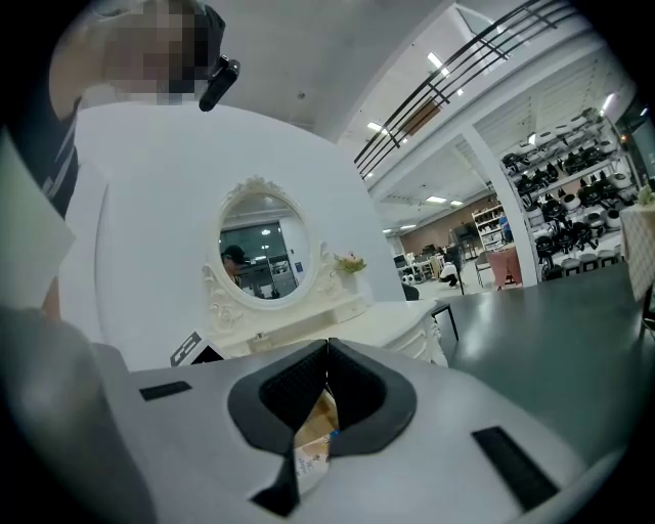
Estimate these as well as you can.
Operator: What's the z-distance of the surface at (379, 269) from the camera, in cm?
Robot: 100.6 centimeters.
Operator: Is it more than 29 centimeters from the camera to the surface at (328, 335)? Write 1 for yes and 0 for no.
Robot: 1
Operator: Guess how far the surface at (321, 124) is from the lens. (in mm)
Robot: 3601 millimeters.
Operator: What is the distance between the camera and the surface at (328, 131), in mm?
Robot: 3699 millimeters.
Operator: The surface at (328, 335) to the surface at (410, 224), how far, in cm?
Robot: 529.3 centimeters.
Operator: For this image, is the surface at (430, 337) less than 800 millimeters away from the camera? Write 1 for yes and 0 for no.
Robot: 1
